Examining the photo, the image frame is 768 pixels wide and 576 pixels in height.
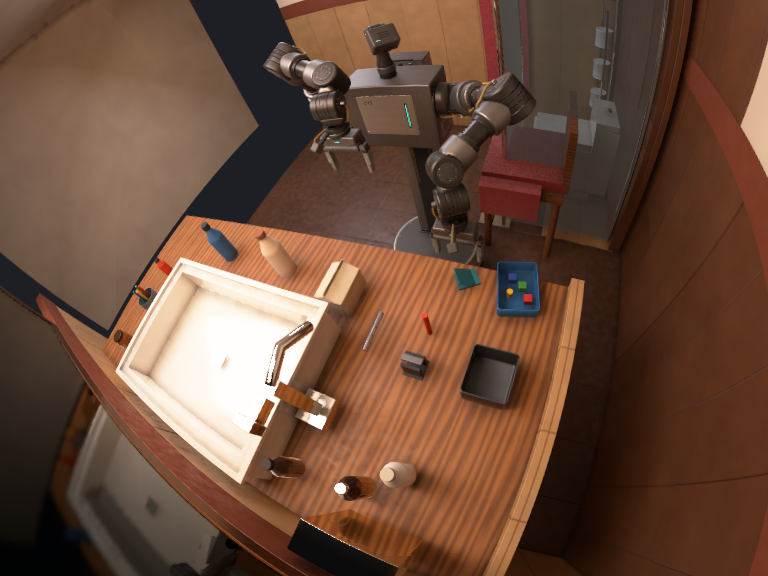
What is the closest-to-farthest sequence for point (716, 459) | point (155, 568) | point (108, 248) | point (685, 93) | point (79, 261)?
point (155, 568) → point (716, 459) → point (685, 93) → point (79, 261) → point (108, 248)

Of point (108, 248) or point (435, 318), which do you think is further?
point (108, 248)

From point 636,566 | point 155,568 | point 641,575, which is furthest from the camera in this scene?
point 636,566

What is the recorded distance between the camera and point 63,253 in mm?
2122

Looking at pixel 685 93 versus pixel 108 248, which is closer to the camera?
pixel 685 93

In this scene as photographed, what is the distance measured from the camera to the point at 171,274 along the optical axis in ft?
3.816

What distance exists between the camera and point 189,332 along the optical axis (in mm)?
1148

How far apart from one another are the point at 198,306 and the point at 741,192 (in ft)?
6.016

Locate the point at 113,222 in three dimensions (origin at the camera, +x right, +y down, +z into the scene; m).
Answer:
(-2.636, -0.638, 2.558)

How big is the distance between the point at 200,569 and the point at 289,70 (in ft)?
3.602

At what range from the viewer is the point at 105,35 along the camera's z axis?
176.9cm

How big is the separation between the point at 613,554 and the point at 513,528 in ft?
1.911

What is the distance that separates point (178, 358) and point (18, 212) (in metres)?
2.515

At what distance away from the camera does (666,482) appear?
615 millimetres

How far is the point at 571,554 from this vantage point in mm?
1016

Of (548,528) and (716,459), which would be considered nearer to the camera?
(716,459)

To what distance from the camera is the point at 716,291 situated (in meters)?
0.637

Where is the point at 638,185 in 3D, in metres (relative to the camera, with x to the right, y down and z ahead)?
(1.310, -0.527, 1.363)

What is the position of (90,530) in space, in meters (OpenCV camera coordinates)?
(-0.357, 0.295, 0.227)

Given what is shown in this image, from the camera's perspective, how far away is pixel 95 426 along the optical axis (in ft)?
1.717

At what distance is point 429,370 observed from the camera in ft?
2.940

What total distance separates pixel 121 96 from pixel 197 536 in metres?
3.623

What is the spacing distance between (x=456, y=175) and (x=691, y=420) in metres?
0.916
